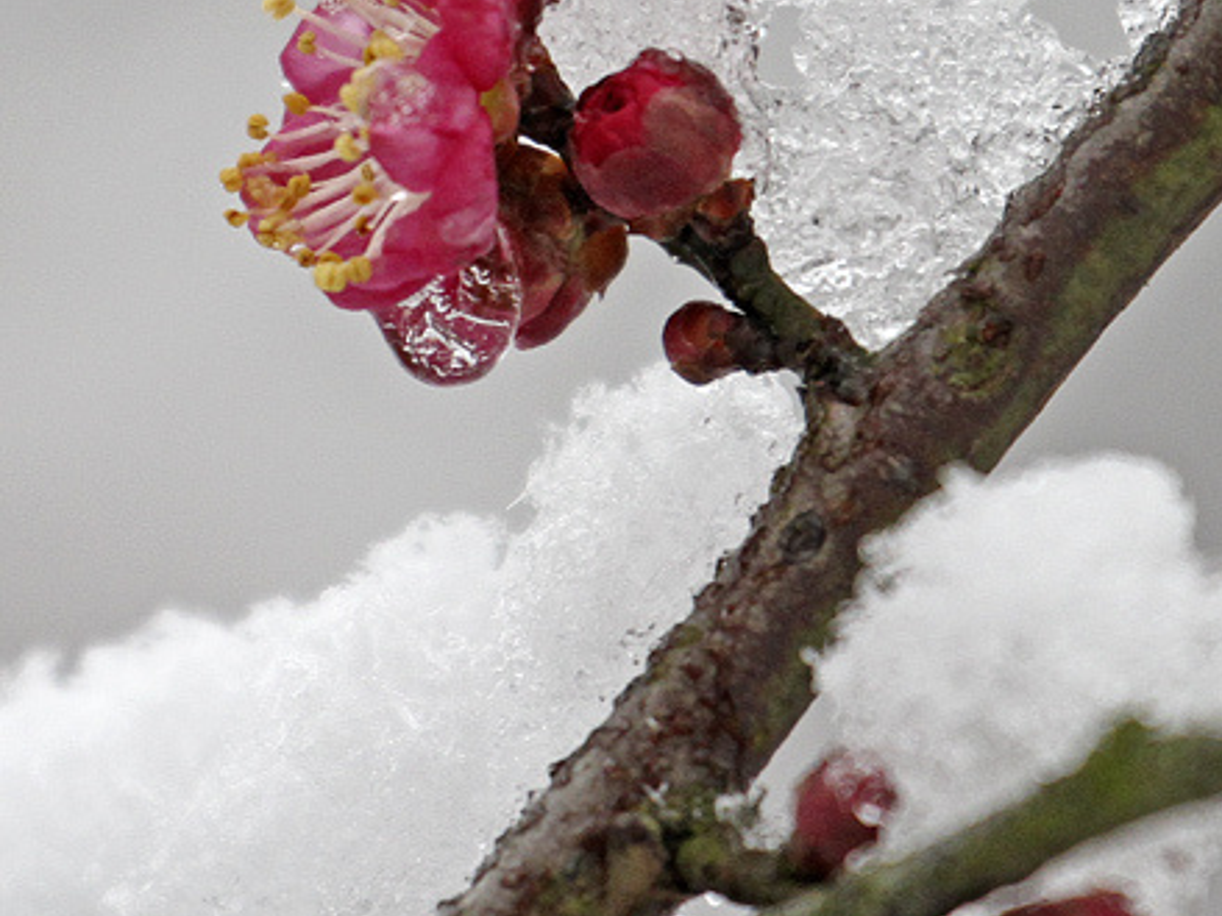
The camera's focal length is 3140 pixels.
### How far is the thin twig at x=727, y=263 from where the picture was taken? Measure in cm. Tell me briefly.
The depth of the thin twig at x=727, y=263 is 14.1cm.

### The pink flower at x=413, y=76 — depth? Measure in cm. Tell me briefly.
Along the camera's viewing axis, the pink flower at x=413, y=76 is 13.3cm out.

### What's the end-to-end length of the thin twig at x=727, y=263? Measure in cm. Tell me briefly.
The estimate for the length of the thin twig at x=727, y=263 is 2.0cm.

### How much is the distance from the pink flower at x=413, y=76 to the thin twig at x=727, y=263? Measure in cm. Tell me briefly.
The straight-line distance between the pink flower at x=413, y=76 and the thin twig at x=727, y=263 is 1.8cm.

